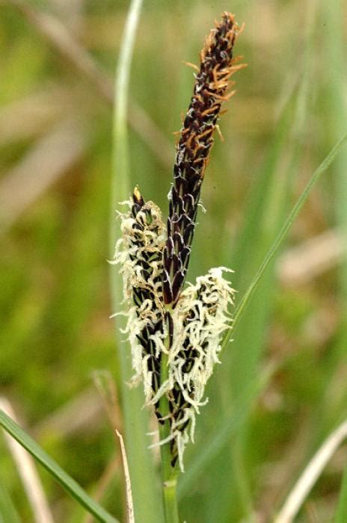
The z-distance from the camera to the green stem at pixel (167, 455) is nine centimetres.
